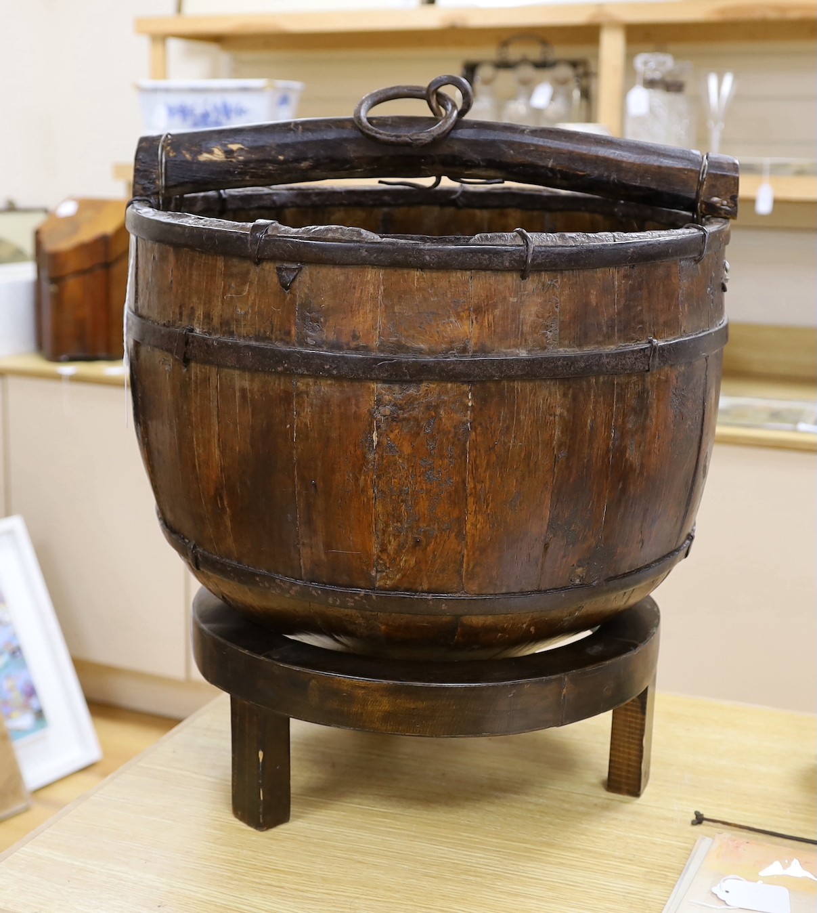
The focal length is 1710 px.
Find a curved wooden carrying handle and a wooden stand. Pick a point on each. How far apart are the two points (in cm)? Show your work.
Curved wooden carrying handle: pixel (434, 160), depth: about 128.4 cm
Wooden stand: pixel (419, 695), depth: about 121.1 cm
Gap in the image plane: about 39.1 cm
Depth gap = 128.4 - 121.1 = 7.3 cm
Distance = sqrt(gap in the image plane^2 + depth gap^2) = sqrt(39.1^2 + 7.3^2) = 39.8 cm
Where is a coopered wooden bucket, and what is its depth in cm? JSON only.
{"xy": [428, 370], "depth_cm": 114.8}
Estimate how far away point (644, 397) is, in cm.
118.8
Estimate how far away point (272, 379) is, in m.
1.171
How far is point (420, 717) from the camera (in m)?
1.213
